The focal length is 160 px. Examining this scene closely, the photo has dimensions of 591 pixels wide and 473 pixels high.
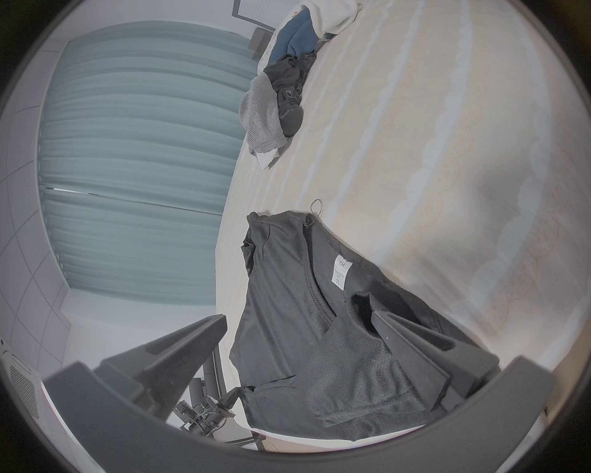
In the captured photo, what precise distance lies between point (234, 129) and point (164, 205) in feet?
3.31

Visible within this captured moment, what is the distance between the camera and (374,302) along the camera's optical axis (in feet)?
0.37

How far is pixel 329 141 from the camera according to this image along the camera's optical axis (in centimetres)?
20.5

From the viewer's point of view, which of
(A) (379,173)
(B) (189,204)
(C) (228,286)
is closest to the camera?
(A) (379,173)

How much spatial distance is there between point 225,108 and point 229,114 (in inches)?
2.55

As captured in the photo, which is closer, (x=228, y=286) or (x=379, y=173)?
(x=379, y=173)

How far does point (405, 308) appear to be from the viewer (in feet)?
0.32

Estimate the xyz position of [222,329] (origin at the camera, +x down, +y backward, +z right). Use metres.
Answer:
(0.057, -0.084, -0.045)

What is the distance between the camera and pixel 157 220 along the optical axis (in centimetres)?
135.0

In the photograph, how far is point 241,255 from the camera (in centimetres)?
51.6

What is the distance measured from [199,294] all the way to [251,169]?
236.8 centimetres

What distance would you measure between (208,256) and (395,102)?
2.17 metres

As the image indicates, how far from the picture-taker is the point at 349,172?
16.9 centimetres

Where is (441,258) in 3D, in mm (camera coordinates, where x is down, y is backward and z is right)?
(15, -84, 99)

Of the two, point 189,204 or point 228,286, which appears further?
point 189,204

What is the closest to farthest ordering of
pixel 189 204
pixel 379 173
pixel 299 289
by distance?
pixel 379 173 < pixel 299 289 < pixel 189 204

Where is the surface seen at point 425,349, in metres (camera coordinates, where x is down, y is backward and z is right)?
(0.047, -0.046, 0.054)

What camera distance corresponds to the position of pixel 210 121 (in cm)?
108.9

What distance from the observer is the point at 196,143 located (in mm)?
1141

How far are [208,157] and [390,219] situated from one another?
1.59m

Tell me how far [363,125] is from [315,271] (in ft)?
0.61

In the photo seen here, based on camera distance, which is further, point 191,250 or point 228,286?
point 191,250

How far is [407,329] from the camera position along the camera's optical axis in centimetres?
6.3
